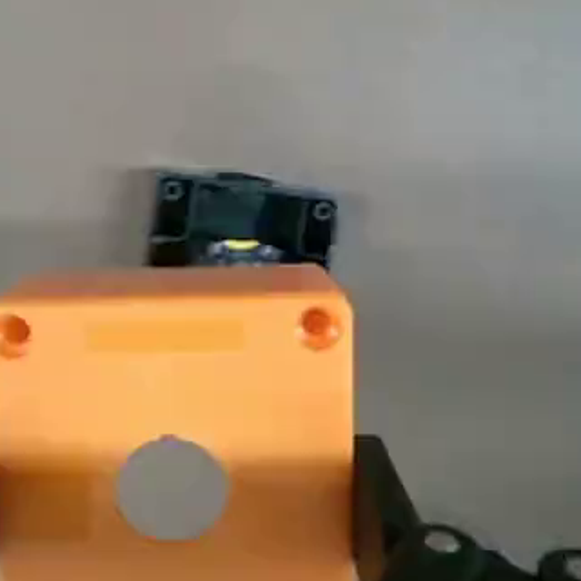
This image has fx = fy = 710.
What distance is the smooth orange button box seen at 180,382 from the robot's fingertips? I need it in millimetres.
32
